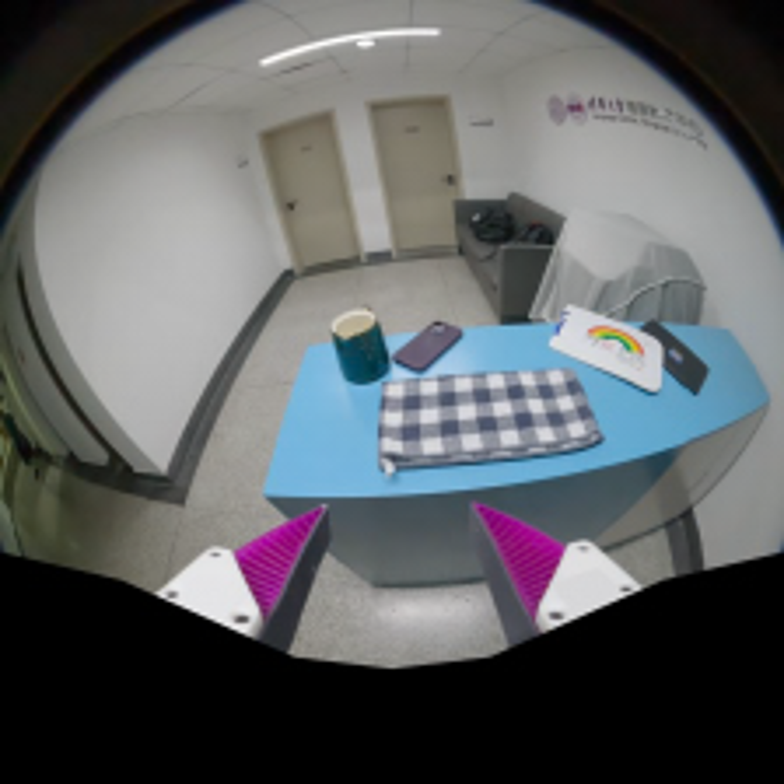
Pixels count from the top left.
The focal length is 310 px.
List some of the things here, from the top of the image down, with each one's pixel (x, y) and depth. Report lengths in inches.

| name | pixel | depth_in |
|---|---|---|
| beige door | [414, 138] | 103.5 |
| beige door | [309, 187] | 120.5 |
| black bag | [495, 225] | 96.2 |
| black bag | [533, 232] | 77.6 |
| gray sofa | [509, 274] | 69.6 |
| white rainbow laptop sleeve | [582, 334] | 24.6 |
| purple smartphone | [435, 341] | 26.1 |
| teal mug | [362, 351] | 22.2 |
| checkered cloth | [453, 418] | 19.9 |

